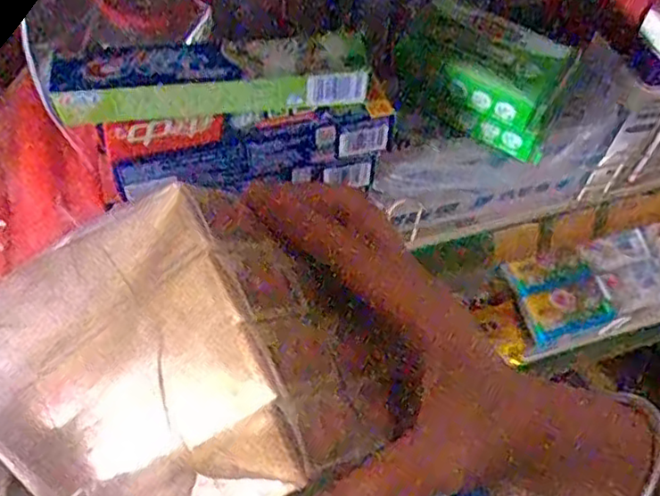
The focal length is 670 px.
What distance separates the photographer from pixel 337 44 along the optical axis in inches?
17.66

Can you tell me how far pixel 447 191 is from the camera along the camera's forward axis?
0.558m

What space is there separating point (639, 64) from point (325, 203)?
28.0 centimetres

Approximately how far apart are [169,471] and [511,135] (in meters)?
0.394

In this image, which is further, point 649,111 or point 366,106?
point 649,111

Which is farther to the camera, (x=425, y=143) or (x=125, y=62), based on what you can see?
(x=425, y=143)

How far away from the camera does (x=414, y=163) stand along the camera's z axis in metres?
0.524

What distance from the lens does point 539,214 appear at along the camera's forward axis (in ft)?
2.069

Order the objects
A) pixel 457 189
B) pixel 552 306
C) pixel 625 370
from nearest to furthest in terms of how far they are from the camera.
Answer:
pixel 457 189
pixel 552 306
pixel 625 370

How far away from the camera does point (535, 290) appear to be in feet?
3.087

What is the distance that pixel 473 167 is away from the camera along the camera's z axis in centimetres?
55.2

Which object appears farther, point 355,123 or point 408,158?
point 408,158

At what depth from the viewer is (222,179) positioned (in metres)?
0.450

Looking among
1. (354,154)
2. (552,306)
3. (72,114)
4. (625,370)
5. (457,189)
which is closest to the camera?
(72,114)

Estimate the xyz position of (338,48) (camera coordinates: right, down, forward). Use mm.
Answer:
(6, -133, 447)

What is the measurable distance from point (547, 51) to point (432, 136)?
0.103 meters

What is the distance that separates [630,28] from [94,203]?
422 millimetres

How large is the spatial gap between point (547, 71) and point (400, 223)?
0.548 feet

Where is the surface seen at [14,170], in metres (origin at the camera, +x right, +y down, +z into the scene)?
(-0.209, -0.051, 0.443)

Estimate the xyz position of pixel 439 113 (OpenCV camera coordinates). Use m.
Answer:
(0.085, -0.105, 0.521)

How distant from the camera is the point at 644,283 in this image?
966mm

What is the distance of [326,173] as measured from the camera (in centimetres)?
47.7

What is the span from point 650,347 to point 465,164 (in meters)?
0.961
